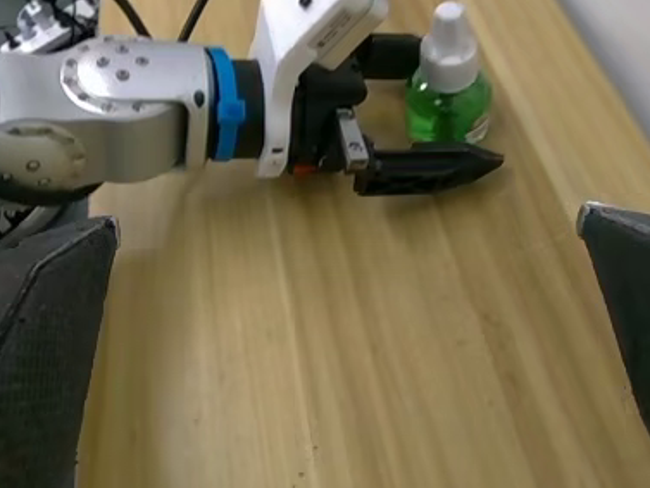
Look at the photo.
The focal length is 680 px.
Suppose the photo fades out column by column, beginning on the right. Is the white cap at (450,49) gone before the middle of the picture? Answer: Yes.
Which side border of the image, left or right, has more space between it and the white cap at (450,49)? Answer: Left.
